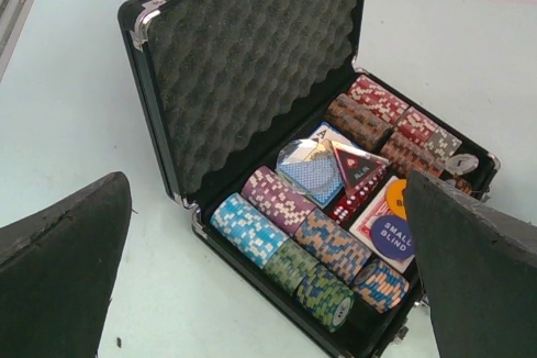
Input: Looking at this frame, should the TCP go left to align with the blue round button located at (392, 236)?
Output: nope
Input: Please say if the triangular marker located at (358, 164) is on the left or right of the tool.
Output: right
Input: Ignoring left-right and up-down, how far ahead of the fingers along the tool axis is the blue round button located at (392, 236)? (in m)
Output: 0.131
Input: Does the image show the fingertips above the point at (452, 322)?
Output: yep
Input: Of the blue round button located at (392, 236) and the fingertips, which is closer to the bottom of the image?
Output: the blue round button located at (392, 236)
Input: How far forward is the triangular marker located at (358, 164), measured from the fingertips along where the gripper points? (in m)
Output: 0.212
